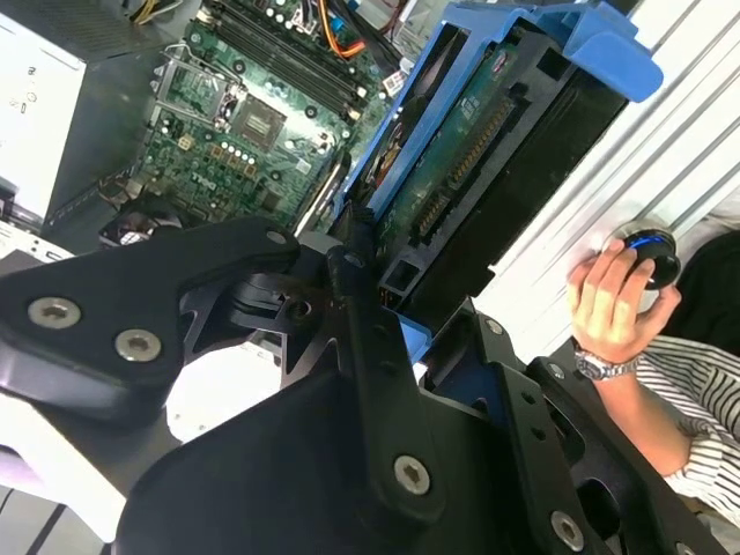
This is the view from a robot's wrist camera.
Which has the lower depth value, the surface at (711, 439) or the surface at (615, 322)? the surface at (615, 322)
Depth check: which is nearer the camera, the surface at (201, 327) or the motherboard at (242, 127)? the surface at (201, 327)
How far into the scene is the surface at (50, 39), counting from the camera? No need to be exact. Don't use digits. twenty-eight centimetres
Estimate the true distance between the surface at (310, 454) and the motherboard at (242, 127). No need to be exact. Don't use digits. forty-two centimetres
